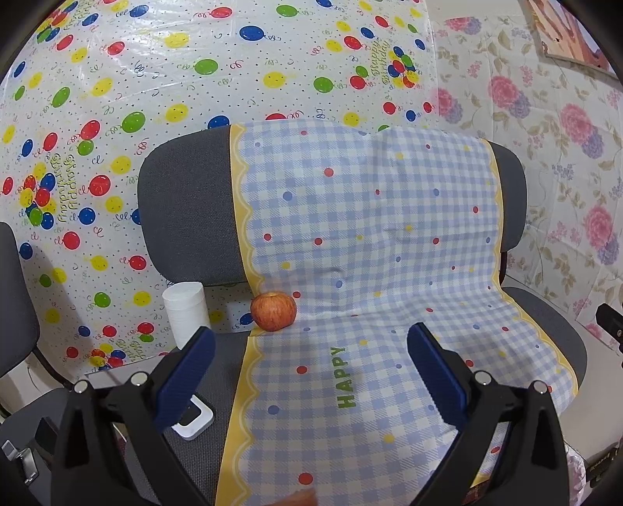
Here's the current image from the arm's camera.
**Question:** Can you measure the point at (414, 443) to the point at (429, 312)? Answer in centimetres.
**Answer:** 26.4

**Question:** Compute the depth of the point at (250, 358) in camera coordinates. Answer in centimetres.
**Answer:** 35.5

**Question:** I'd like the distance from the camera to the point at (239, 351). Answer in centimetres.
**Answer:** 36.8

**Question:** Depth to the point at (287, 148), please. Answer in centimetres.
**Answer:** 36.2

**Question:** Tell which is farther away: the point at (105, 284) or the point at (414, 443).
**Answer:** point at (105, 284)

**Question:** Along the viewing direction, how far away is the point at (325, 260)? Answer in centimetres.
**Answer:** 41.4

